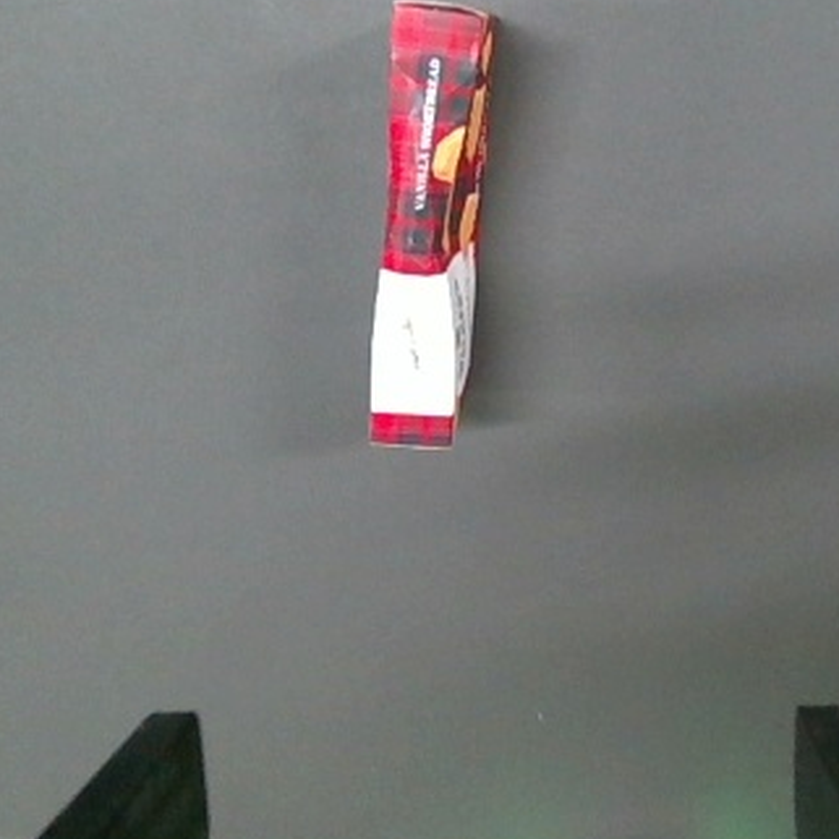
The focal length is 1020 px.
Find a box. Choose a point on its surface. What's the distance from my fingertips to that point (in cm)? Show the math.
Where the fingertips would meet: pixel (491, 714), depth ≈ 16.3 cm
Box: pixel (432, 218), depth ≈ 46.9 cm
Ahead = object depth − fingertip depth = 46.9 − 16.3 = 30.6 cm
Right of the fingertips ≈ -5.0 cm
Down from the fingertips ≈ -13.2 cm
Distance = √(ahead² + right² + down²) = √(30.6² + (-5.0)² + (-13.2)²) = 33.7 cm
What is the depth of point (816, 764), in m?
0.133
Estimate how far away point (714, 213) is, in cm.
58.0
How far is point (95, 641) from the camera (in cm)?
64.8
